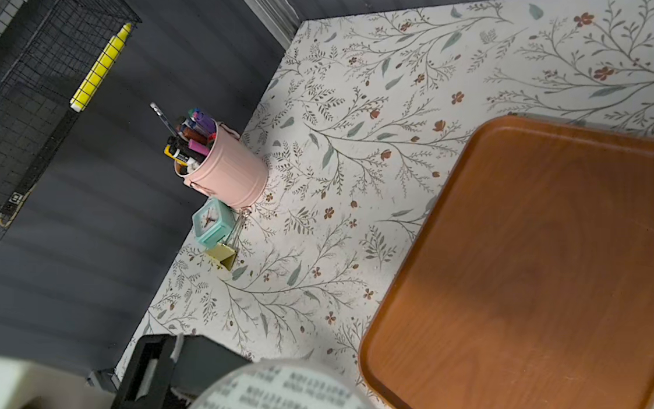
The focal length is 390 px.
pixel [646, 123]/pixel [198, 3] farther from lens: pixel [198, 3]
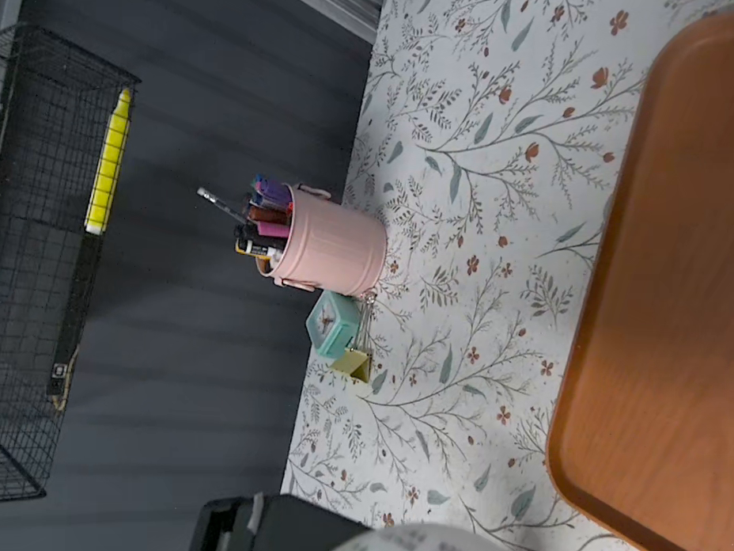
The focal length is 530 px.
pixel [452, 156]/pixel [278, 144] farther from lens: pixel [278, 144]
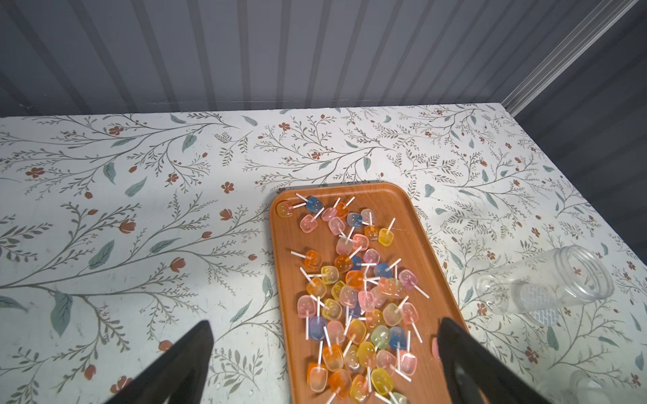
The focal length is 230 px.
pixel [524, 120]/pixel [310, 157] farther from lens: pixel [524, 120]
